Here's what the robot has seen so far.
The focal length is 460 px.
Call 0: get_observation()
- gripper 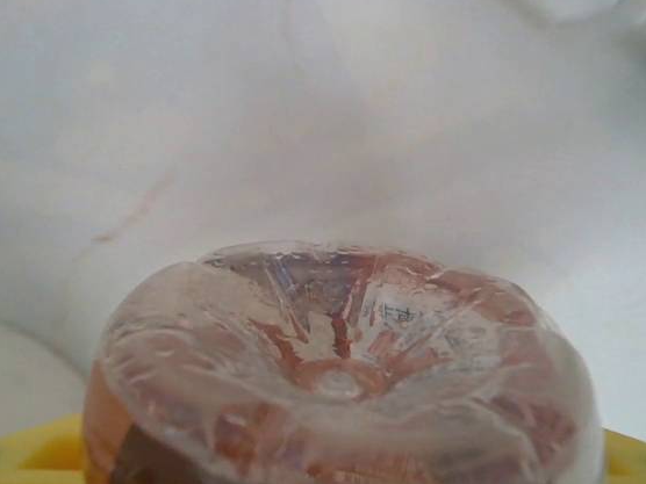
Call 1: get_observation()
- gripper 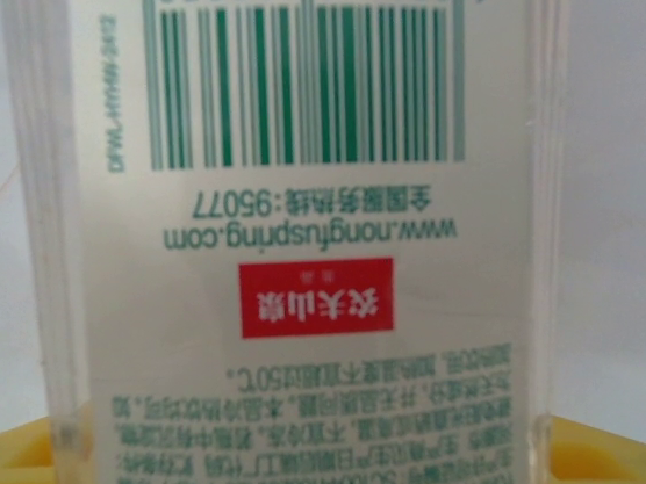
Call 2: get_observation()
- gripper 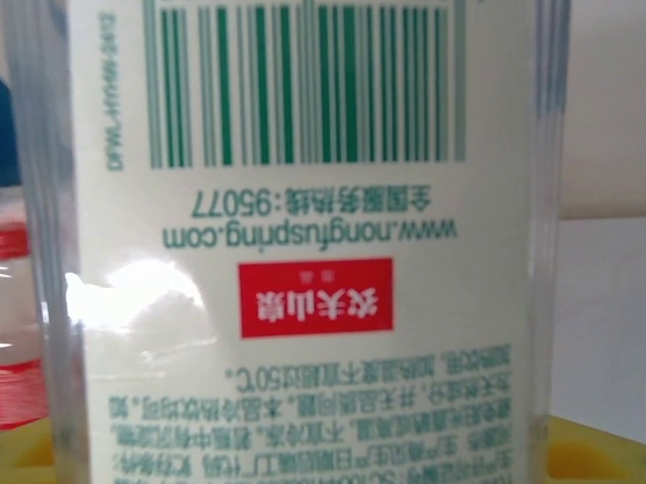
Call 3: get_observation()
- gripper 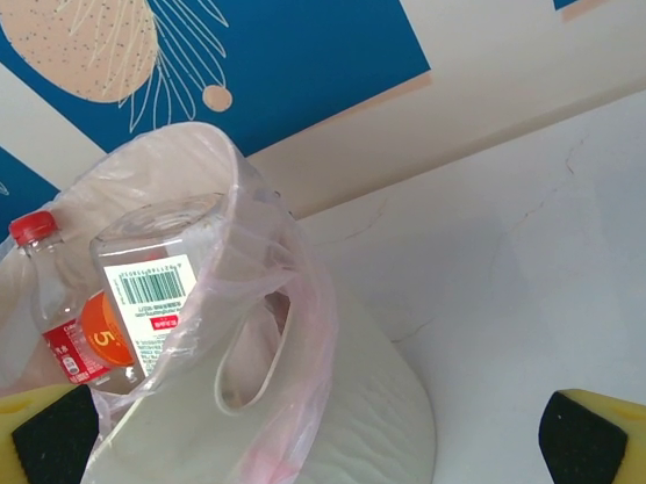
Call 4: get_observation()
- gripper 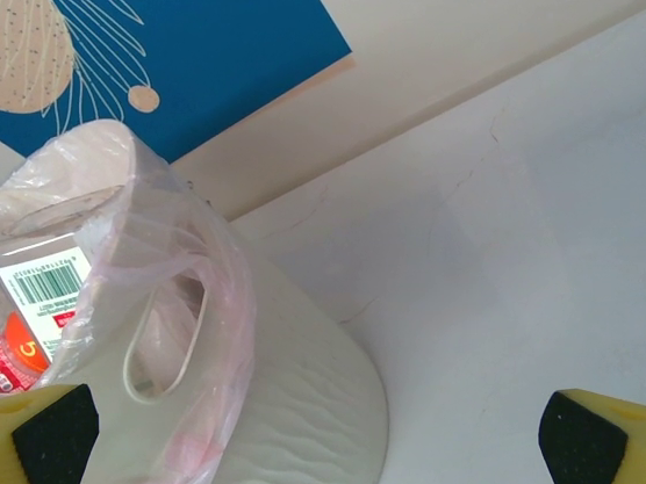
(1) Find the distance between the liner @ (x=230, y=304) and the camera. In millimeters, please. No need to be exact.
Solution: 223 mm
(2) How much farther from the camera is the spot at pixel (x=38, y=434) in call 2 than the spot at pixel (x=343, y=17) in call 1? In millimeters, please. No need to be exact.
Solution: 24 mm
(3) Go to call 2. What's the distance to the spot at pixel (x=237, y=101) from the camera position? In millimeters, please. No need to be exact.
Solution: 46 mm
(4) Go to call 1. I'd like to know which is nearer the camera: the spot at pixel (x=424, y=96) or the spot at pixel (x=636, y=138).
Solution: the spot at pixel (x=424, y=96)
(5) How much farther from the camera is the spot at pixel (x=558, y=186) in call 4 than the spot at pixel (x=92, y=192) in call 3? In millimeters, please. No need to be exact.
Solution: 79 mm
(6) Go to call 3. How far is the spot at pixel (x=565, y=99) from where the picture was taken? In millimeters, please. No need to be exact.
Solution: 509 mm
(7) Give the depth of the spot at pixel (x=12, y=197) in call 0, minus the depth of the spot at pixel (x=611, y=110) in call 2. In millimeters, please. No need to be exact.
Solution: -176 mm
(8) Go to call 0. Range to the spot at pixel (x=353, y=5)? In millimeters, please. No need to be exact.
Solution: 175 mm
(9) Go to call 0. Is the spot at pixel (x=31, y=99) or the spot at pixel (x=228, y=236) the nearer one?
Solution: the spot at pixel (x=228, y=236)
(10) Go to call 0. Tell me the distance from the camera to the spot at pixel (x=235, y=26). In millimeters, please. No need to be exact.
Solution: 186 mm
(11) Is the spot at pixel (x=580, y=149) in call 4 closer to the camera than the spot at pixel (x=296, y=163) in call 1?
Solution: nope
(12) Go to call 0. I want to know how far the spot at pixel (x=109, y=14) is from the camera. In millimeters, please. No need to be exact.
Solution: 201 mm
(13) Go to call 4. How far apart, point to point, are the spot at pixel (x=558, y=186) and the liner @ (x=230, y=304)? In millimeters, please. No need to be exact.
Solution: 340 mm
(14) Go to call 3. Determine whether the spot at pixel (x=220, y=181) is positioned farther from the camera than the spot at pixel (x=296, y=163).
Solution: nope
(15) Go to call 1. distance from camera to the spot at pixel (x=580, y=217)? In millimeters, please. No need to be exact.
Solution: 110 mm
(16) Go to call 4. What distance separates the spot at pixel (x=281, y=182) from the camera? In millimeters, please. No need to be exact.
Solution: 637 mm
